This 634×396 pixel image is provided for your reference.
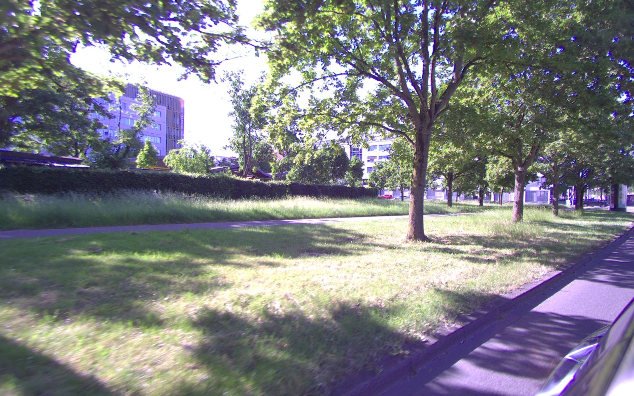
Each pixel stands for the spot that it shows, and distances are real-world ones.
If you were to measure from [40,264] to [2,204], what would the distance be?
6.83 metres

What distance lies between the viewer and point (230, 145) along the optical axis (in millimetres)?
46714

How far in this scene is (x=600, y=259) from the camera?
791 cm

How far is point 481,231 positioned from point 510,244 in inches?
122

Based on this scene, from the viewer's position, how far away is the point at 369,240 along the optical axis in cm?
959

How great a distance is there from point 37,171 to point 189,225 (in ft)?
42.2

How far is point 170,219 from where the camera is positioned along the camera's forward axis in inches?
511

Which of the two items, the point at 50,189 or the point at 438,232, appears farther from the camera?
the point at 50,189

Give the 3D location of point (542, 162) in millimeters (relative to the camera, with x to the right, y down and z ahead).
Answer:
(17821, -2359, 25439)

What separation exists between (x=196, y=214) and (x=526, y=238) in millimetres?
12218

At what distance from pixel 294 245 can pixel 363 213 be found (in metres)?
11.7

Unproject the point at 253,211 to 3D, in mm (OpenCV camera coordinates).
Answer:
(-2877, 785, 15825)

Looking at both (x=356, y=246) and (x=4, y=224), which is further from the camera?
(x=4, y=224)

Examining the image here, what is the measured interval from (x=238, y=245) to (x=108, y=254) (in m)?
2.83

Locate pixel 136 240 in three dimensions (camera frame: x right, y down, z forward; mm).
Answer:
(-4375, 1100, 8142)

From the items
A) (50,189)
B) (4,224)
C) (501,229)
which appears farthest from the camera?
(50,189)

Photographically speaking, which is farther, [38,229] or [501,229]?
[501,229]

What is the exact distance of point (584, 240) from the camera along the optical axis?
9.85m

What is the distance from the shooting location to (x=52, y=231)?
31.5 ft

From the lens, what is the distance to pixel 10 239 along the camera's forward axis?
7.50 meters

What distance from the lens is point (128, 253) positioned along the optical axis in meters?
6.80

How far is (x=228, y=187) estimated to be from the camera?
29.8 m

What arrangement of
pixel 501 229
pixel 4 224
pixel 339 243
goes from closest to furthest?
pixel 339 243 < pixel 4 224 < pixel 501 229
